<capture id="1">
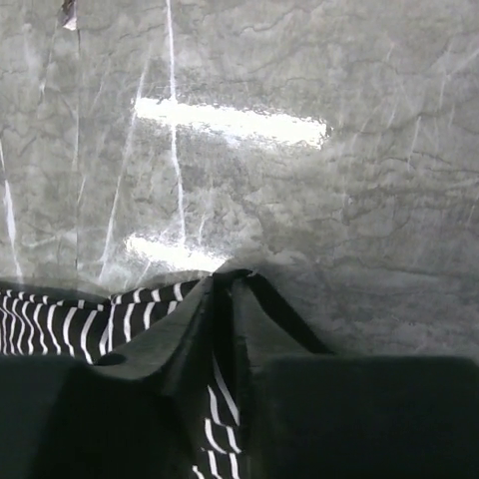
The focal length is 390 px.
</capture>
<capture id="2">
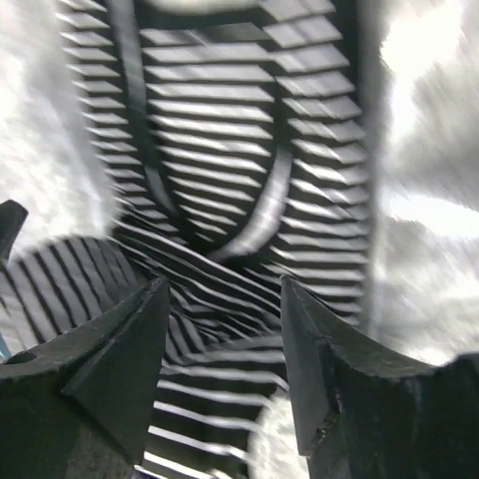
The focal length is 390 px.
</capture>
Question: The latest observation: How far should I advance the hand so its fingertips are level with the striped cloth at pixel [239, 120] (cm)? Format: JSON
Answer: {"answer_cm": 9.3}

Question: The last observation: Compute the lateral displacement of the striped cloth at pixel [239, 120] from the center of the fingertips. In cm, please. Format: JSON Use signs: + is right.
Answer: {"right_cm": 0.6}

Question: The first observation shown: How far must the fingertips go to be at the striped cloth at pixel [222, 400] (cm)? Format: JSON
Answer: {"answer_cm": 4.4}

